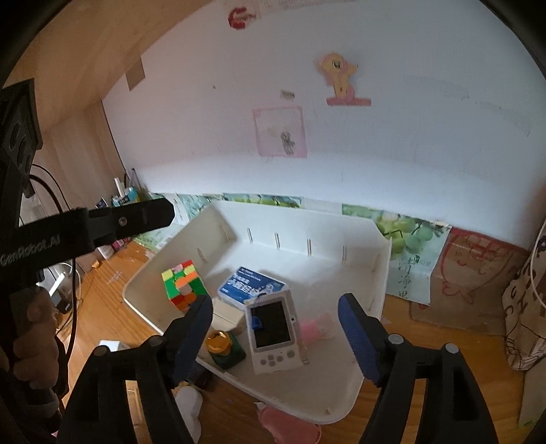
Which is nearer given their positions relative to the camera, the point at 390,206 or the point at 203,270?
the point at 390,206

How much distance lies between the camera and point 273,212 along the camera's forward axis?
0.339 m

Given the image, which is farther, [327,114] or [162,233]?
[162,233]

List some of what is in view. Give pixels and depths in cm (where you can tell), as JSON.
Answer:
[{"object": "colour cube", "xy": [183, 285], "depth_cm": 27.3}, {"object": "gold lid", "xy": [224, 345], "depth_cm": 21.1}, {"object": "white handheld game console", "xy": [274, 335], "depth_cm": 20.6}, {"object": "white bin", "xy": [382, 273]}, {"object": "blue box", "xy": [250, 285], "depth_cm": 28.6}]

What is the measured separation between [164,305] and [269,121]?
32.4 centimetres

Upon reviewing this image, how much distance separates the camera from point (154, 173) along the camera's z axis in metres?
0.449

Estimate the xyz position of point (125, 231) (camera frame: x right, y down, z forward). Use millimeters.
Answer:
(-83, -6, 94)

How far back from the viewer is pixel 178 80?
0.249 metres

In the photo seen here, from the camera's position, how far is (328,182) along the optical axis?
0.267 metres

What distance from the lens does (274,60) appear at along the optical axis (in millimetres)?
184

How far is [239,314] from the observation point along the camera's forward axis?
26.2cm

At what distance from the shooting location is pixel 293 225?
0.335 meters

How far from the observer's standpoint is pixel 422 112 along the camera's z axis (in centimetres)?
15.0

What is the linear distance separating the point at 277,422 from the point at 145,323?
0.273 meters

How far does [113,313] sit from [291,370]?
37.5cm

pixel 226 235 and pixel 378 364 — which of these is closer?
pixel 378 364

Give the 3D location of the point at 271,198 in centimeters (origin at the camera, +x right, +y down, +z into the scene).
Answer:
(-0.8, -6.9, 33.2)

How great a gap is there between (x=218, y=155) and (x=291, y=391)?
0.358m
